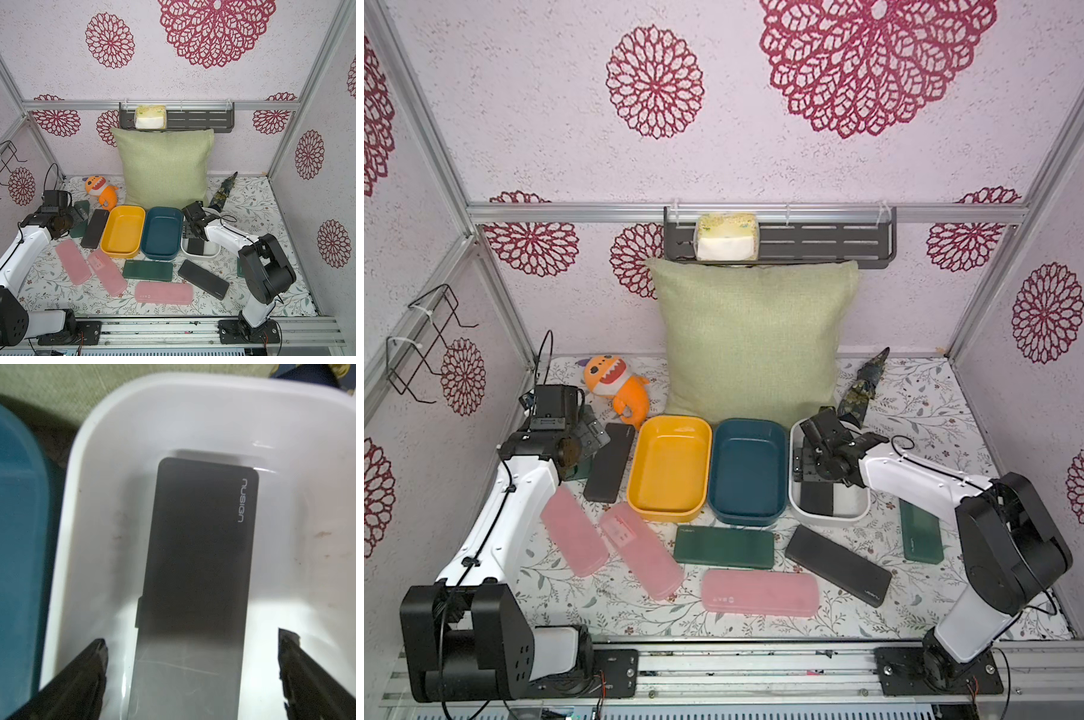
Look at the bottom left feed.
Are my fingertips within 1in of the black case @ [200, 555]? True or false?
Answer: False.
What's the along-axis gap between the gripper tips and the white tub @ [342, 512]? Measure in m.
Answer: 0.059m.
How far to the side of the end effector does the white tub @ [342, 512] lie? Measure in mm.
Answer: 95mm to the right.
